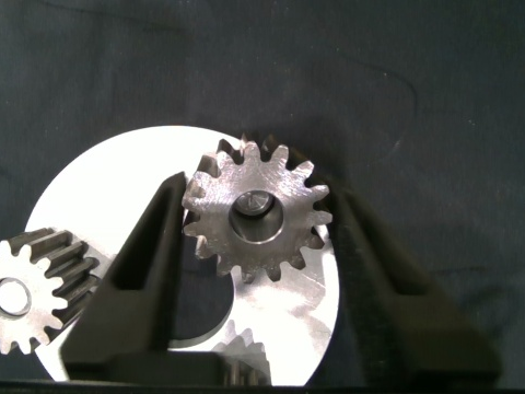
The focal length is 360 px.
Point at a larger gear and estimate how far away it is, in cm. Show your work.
Position in the image: (267, 223)
Edge pixels: (189, 186), (313, 232)
Span in pixels = √((313 - 189)² + (232 - 186)²) = 132 px
Actual span ≈ 3.8 cm
Distance from the camera = focal length × actual span / span in pixels = 360 × 3.8 / 132 = 10.4 cm
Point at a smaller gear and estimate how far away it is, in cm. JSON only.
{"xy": [30, 282], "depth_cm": 12.3}
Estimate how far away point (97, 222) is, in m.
0.15
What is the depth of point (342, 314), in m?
0.15
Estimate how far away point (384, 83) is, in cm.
14.8
